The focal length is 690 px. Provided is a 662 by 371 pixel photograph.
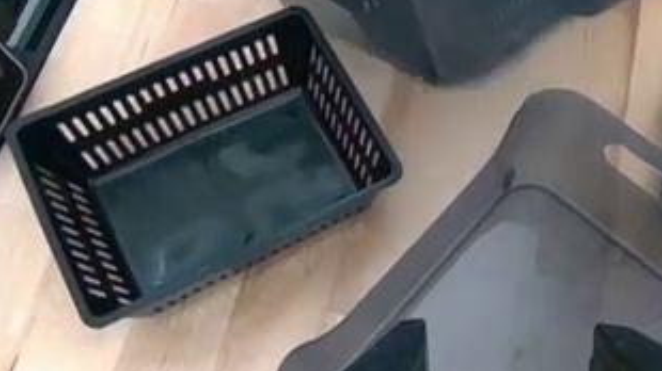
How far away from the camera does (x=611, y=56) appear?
0.42m

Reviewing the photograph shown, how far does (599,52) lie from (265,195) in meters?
0.22

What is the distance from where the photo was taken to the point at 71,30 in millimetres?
451

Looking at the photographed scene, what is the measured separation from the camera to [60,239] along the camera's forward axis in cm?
34.1

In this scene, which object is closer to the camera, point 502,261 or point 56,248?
point 56,248

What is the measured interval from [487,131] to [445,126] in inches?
1.00

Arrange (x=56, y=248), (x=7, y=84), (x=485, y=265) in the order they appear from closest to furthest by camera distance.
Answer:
1. (x=56, y=248)
2. (x=485, y=265)
3. (x=7, y=84)

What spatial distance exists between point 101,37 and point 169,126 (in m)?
0.09

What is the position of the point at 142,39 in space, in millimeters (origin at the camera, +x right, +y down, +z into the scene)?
(-109, -86, 445)

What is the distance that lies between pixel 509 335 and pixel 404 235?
0.258 feet

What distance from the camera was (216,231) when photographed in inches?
15.35

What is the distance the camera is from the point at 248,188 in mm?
399

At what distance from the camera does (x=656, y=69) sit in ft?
1.35

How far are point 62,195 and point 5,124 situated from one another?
0.07 m

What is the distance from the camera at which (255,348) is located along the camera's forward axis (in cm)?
36.2

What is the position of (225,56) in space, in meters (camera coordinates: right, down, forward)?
(-0.052, -0.067, 0.382)

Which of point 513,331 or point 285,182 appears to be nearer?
point 513,331

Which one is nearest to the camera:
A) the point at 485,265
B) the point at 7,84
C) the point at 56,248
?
the point at 56,248

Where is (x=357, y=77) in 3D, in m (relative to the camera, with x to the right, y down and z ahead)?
(0.018, -0.064, 0.424)

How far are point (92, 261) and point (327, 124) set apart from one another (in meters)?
0.14

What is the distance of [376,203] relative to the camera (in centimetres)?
39.0

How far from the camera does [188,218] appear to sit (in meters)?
0.39

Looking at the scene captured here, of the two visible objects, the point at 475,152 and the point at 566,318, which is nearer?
the point at 566,318
